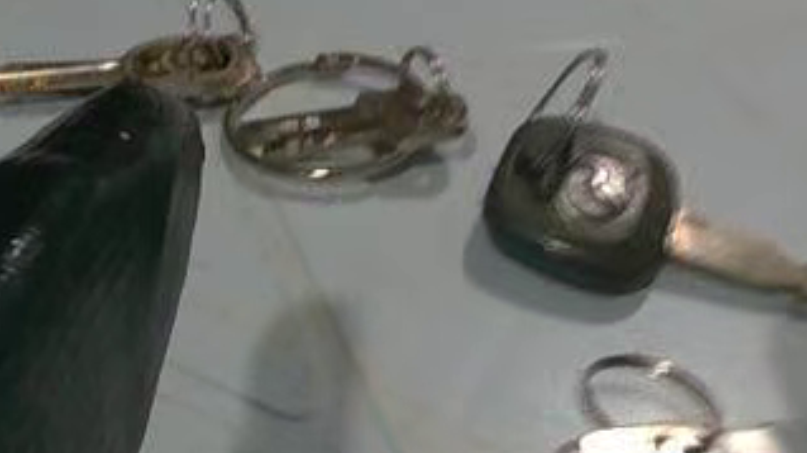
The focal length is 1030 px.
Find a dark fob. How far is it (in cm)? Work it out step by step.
Position in the image: (583, 193)
Edges: (493, 173), (668, 231)
Apparent size = √((668 − 493)² + (231 − 173)²) = 184 px
Physical size ≈ 3.2 cm
Depth = focal length × physical size ÷ apparent size = 1030 × 3.2 ÷ 184 = 17.9 cm
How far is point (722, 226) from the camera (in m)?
0.187
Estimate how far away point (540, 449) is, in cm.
14.7
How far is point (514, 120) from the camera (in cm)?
21.1
